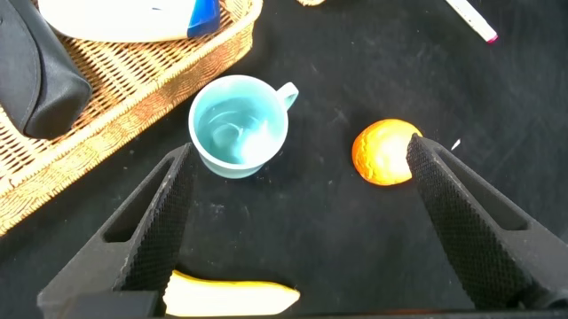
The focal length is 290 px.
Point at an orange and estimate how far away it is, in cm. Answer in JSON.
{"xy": [382, 143], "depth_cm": 28.9}
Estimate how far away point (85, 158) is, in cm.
26.2
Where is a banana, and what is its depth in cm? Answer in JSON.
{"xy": [196, 297], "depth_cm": 25.5}
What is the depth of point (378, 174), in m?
0.29
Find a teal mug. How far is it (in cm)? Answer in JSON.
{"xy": [240, 107], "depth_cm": 28.5}
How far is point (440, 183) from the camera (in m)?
0.10
